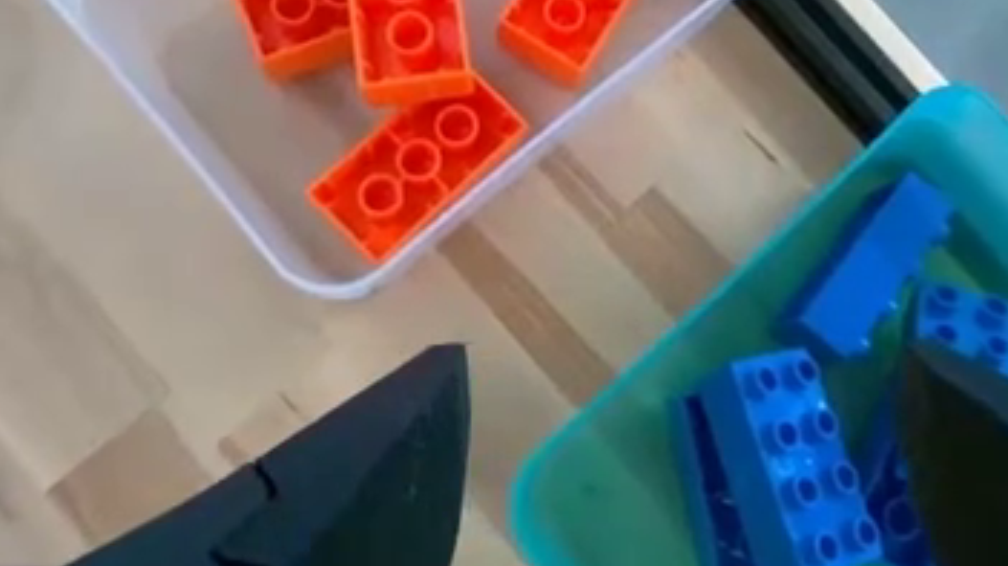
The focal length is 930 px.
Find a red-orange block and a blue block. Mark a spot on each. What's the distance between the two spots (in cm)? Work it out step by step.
Red-orange block: pixel (570, 4), depth ≈ 31.0 cm
Blue block: pixel (845, 303), depth ≈ 29.1 cm
Difference across the image ≈ 13.1 cm
Depth difference = 31.0 - 29.1 = 1.9 cm
Distance = √(difference across the image² + depth difference²) = √(13.1² + 1.9²) = 13.2 cm
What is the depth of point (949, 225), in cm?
32.3
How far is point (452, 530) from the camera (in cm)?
9.6
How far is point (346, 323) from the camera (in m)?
0.30
